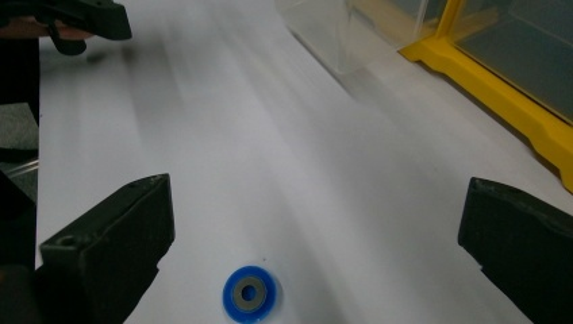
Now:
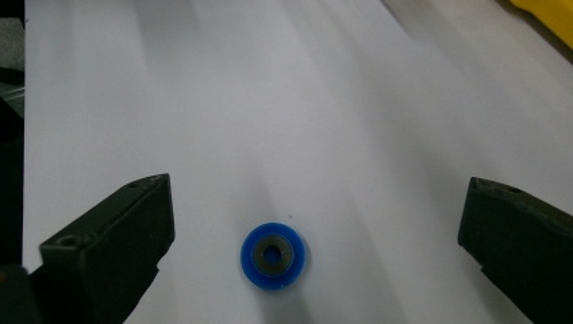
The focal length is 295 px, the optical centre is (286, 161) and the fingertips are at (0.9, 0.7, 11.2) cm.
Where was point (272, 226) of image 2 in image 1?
[249, 269]
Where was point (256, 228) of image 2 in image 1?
[235, 272]
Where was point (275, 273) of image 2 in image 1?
[251, 309]
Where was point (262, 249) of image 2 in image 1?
[240, 288]
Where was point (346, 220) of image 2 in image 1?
[312, 258]
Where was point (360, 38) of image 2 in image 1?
[313, 104]
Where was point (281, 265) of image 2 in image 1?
[256, 301]
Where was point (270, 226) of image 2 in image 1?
[247, 268]
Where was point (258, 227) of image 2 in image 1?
[237, 270]
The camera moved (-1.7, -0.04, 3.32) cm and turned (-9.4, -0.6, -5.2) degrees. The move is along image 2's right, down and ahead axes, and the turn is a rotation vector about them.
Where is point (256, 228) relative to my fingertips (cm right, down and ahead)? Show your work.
Match in image 1: (235, 272)
Lens distortion: small
Corrected for the turn = (235, 272) rotated by (9.4, 0.6, 5.2) degrees = (233, 215)
Parallax in x = 233 - 256 = -23 px
Pixels from centre = 233 - 286 = -53 px
Depth = (focal length * move right - pixels from centre * move ahead) / parallax = (295 * (-1.7) - (-53) * 3.32) / (-23) = (-501.5 - (-175.96)) / (-23) = -325.54 / (-23) = 14.2 cm
Right of the camera = (x - centre x) * depth / focal length = (256 - 286) * 14.2 / 295 = -1.4 cm
Down from the camera = (y - centre y) * depth / focal length = (228 - 161) * 14.2 / 295 = 3.2 cm
Offset = (right, down, depth) - fingertips = (-1.4, 3.2, 14.2) - (0.9, 0.7, 11.2) = (-2.3, 2.5, 3.0) cm
Between the fingers? no
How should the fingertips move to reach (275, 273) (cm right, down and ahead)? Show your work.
Match in image 1: (251, 309)
Lens distortion: small
Corrected for the turn = (251, 309) rotated by (9.4, 0.6, 5.2) degrees = (246, 249)
Parallax in x = 246 - 275 = -29 px
Pixels from centre = 246 - 286 = -40 px
Depth = (focal length * move right - pixels from centre * move ahead) / parallax = (295 * (-1.7) - (-40) * 3.32) / (-29) = (-501.5 - (-132.8)) / (-29) = -368.7 / (-29) = 12.7 cm
Right of the camera = (x - centre x) * depth / focal length = (275 - 286) * 12.7 / 295 = -0.5 cm
Down from the camera = (y - centre y) * depth / focal length = (273 - 161) * 12.7 / 295 = 4.8 cm
Offset = (right, down, depth) - fingertips = (-0.5, 4.8, 12.7) - (0.9, 0.7, 11.2) = (-1.4, 4.1, 1.5) cm
Between the fingers? no
